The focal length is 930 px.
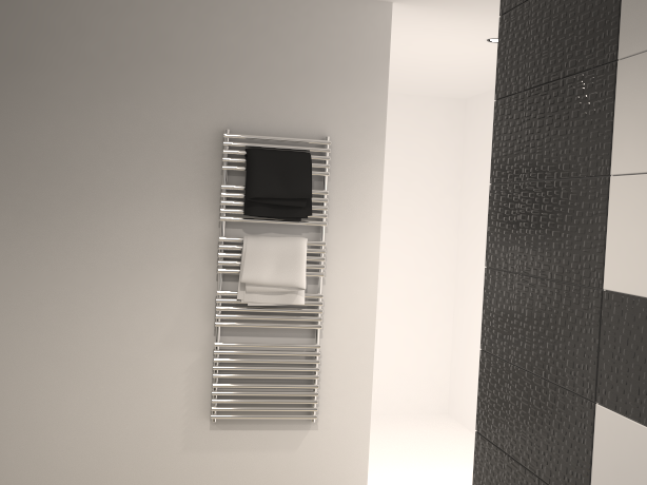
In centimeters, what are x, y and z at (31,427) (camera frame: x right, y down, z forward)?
(-124, 79, 407)

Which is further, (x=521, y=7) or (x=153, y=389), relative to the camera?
(x=153, y=389)

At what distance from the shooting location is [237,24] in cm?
413

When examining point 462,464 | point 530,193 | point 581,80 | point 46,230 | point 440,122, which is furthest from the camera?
point 440,122

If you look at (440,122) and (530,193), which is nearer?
(530,193)

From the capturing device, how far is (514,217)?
2.88 meters

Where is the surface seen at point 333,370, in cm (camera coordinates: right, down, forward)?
(5, 58, 426)

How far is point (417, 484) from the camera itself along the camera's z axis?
5.46m

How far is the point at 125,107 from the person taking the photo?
408 centimetres

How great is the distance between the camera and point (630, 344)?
6.88 feet

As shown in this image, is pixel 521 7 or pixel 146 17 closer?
pixel 521 7

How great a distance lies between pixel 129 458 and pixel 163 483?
0.62 ft

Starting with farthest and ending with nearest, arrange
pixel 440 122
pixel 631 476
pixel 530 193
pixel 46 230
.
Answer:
pixel 440 122 → pixel 46 230 → pixel 530 193 → pixel 631 476

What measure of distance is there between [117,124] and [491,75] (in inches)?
115

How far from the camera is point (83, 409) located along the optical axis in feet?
13.4

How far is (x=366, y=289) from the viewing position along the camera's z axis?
427 centimetres

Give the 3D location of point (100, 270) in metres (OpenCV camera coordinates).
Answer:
(-0.95, 0.12, 4.08)

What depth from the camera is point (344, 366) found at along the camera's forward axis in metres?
4.27

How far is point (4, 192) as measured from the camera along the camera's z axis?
4.01 m

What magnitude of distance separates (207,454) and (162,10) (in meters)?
1.95

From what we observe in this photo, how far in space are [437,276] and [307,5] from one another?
143 inches

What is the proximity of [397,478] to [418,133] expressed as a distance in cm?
290

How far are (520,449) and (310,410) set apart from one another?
63.2 inches
